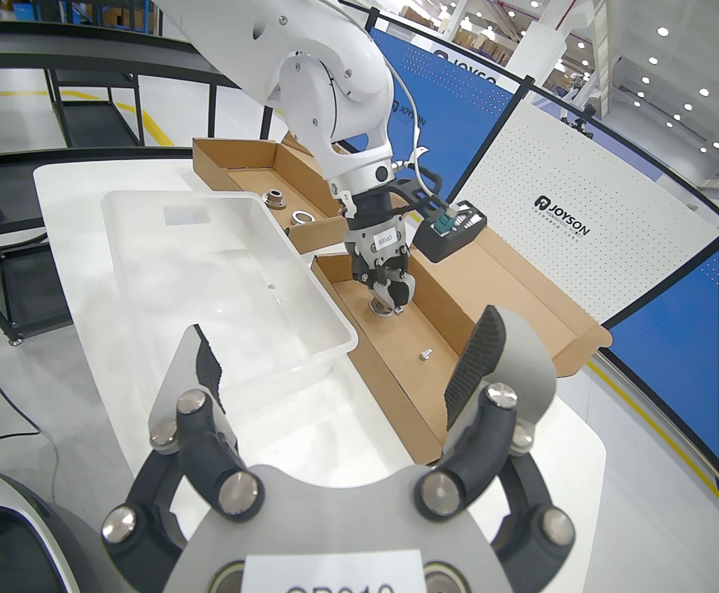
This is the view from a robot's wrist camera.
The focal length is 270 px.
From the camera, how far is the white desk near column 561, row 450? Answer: 432 millimetres.
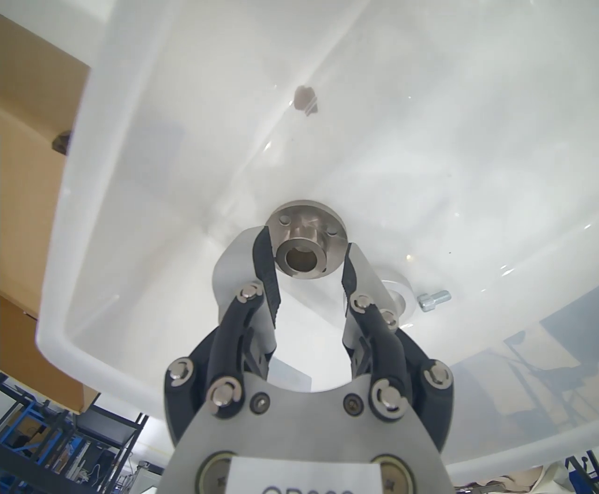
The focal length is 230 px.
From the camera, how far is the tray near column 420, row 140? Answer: 115 millimetres.
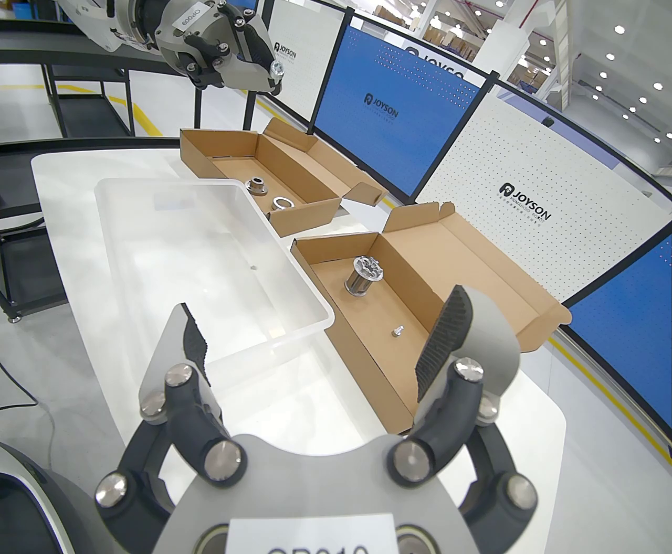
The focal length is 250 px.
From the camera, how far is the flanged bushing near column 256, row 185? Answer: 563 millimetres.
